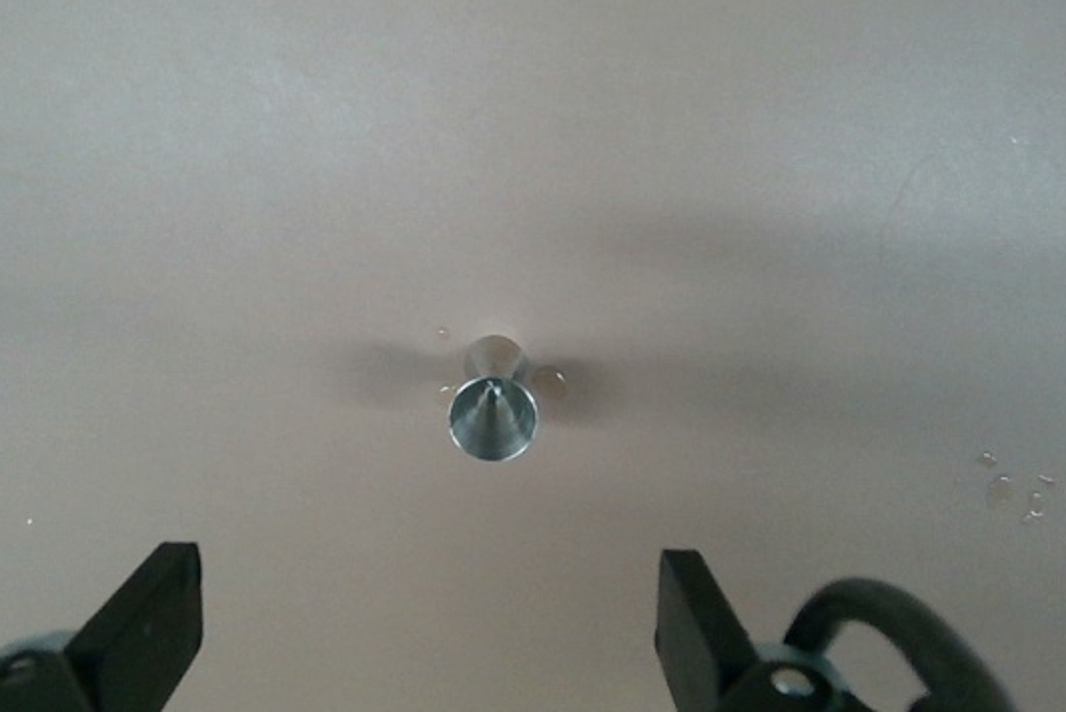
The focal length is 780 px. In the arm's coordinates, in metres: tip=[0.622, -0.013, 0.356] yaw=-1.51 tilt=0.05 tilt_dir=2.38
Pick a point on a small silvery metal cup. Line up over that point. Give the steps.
Small silvery metal cup: at (495, 404)
Where the gripper would land: (482, 318)
Error right in the picture: about 0.010 m
Error up in the picture: about -0.033 m
Picture right, in the arm's axes = (cos(yaw), sin(yaw)) = (cos(-1.51), sin(-1.51)) = (0.061, -0.998)
Picture up, in the arm's axes = (-sin(yaw), cos(yaw)) = (0.998, 0.061)
Move = error right * picture right + error up * picture up = 0.010 * (0.061, -0.998) + (-0.033) * (0.998, 0.061) = (-0.032, -0.012) m
New position = tip + move = (0.622, -0.013) + (-0.032, -0.012) = (0.590, -0.025) m
Length of the move = sqrt((-0.032)^2 + (-0.012)^2) = 0.034 m
Lined up before moving (within 0.02 m)? 0.034 >= 0.02, so no
